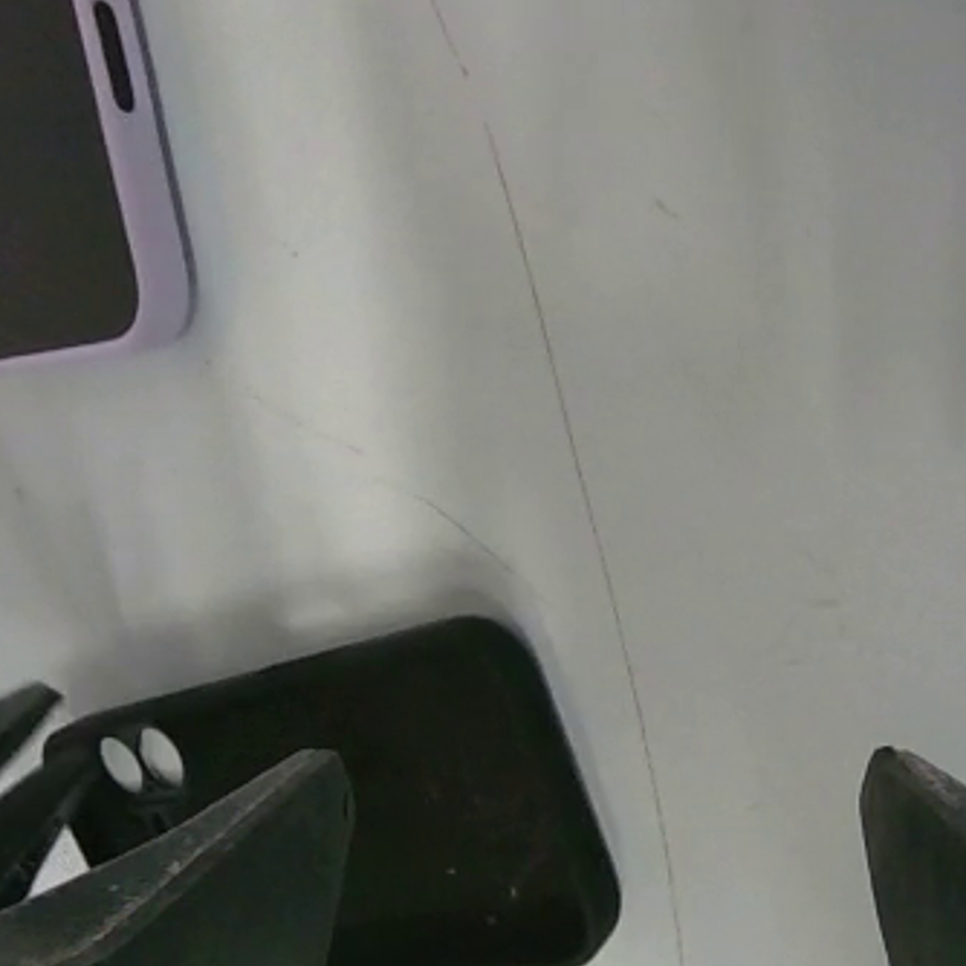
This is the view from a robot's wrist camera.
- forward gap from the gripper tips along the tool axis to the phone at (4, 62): 0.15 metres
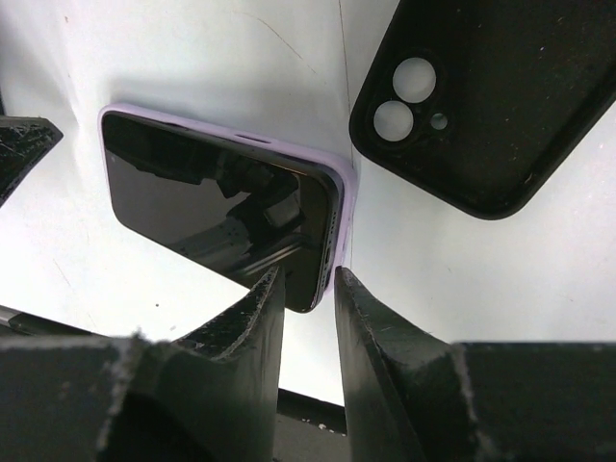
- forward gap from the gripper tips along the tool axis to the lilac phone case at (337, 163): 0.05 metres
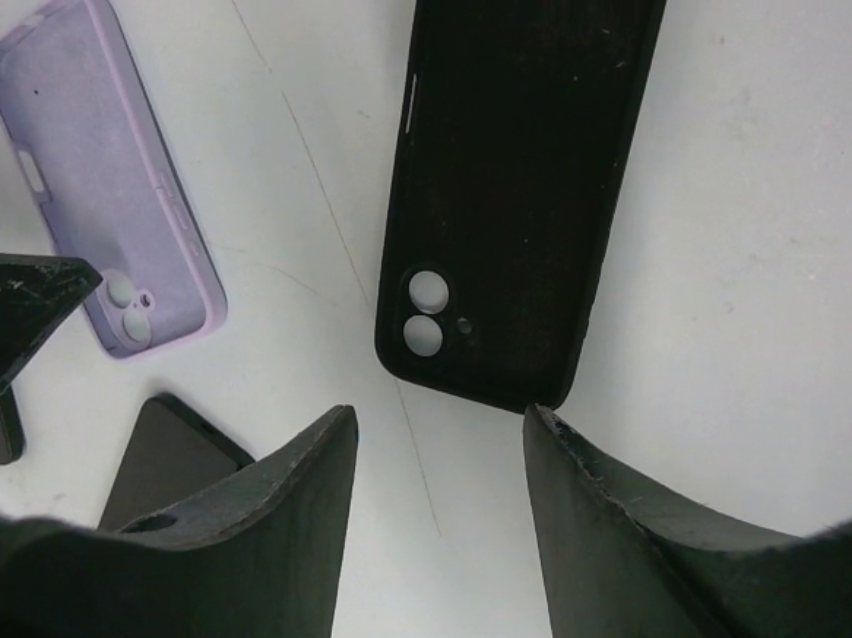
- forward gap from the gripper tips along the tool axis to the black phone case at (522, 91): 0.10 metres
